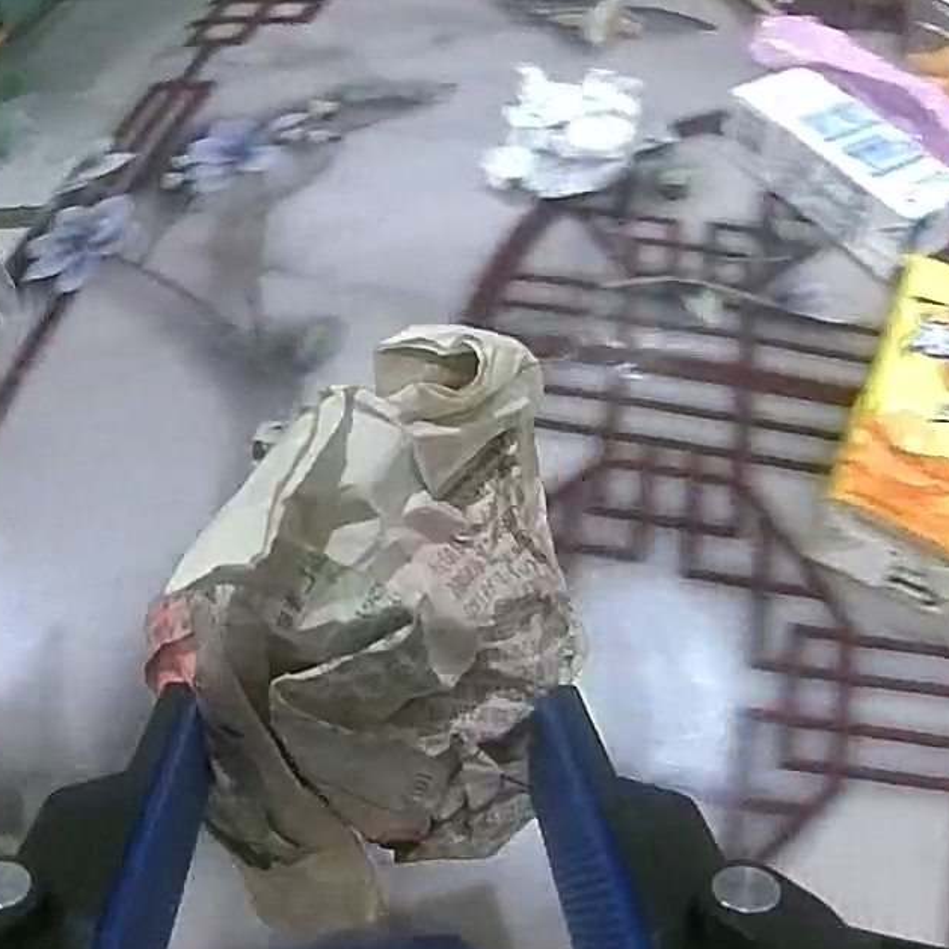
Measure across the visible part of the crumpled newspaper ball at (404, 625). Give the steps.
Physical size ≈ 6.0 cm
Endpoints: (151, 662), (572, 602)
Size in the image = √((572 − 151)² + (662 − 602)²) = 425 px
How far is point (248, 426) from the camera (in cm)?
35.0
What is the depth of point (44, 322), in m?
0.40
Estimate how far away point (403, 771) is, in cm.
12.1
